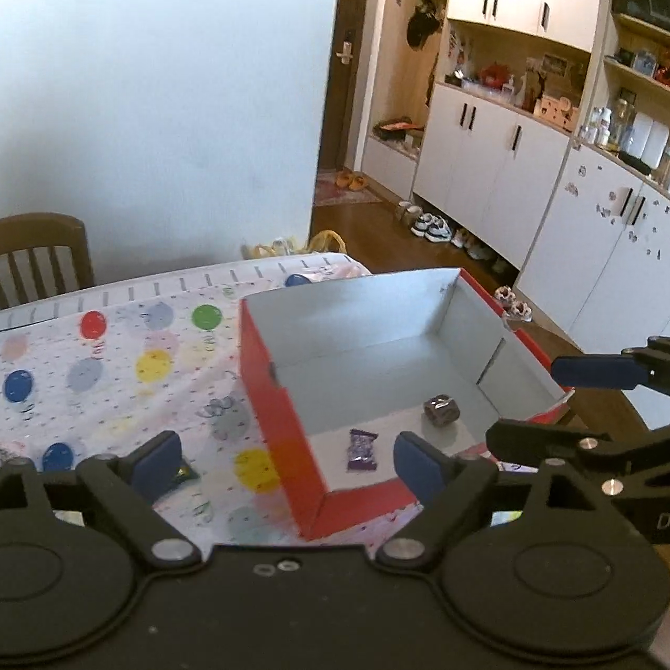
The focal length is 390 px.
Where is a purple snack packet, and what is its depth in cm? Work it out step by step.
Location: (361, 451)
Opposite edges: (361, 470), (363, 430)
Size in pixels = √((363 - 361)² + (470 - 430)²) = 40 px
Real size ≈ 3.9 cm
Depth = focal length × real size / size in pixels = 390 × 3.9 / 40 = 38.0 cm
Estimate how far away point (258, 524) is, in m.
0.31
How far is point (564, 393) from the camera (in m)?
0.31
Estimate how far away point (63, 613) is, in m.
0.04
